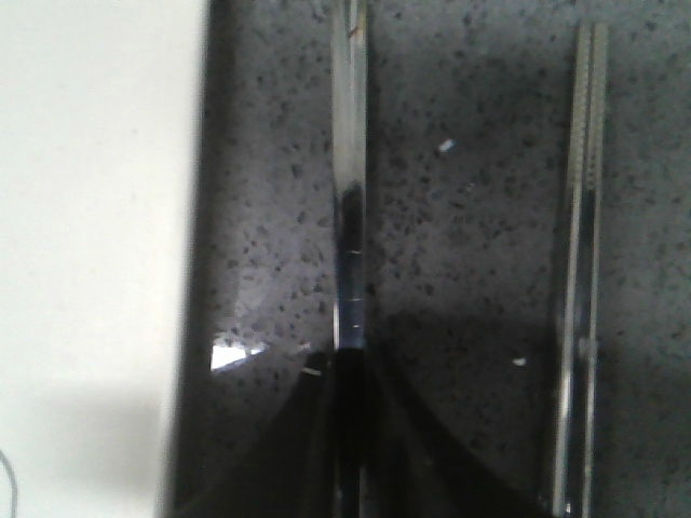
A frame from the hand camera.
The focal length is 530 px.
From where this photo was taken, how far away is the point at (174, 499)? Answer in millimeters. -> The camera is 126 mm from the point at (174, 499).
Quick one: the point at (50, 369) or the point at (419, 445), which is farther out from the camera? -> the point at (50, 369)
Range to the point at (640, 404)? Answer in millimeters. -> It's roughly 128 mm from the lens.
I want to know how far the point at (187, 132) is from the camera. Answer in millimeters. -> Looks like 125 mm.
